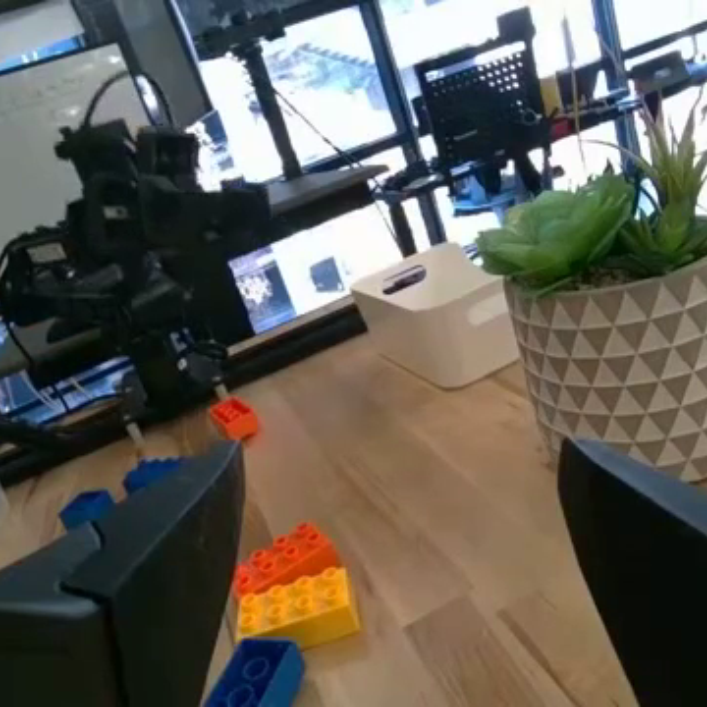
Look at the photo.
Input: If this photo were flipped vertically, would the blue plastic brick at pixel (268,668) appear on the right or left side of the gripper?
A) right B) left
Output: B
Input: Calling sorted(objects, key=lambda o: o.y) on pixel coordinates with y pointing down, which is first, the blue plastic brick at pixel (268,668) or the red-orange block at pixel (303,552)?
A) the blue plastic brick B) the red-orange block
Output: B
